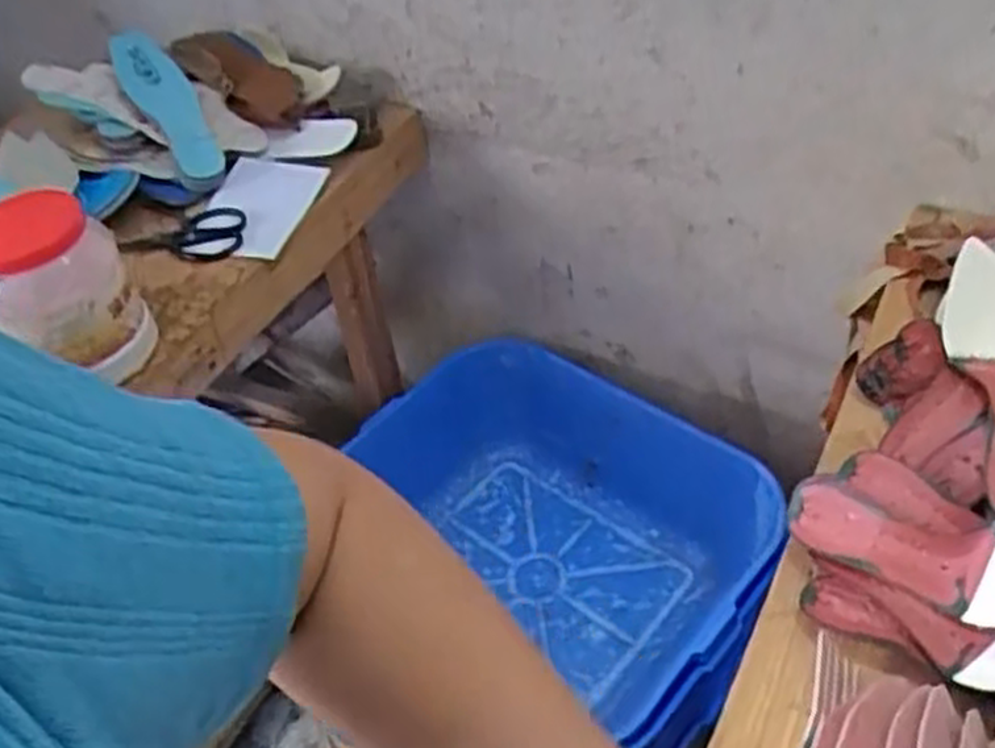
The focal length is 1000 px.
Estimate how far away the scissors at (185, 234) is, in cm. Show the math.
Opposite edges: (118, 247), (247, 224)
Physical size across the line of sight: about 16.3 cm
Size in pixels = sqrt((247 - 118)^2 + (247 - 224)^2) = 131 px
Distance from the camera = focal length * physical size / size in pixels = 1000 * 16.3 / 131 = 124.4 cm
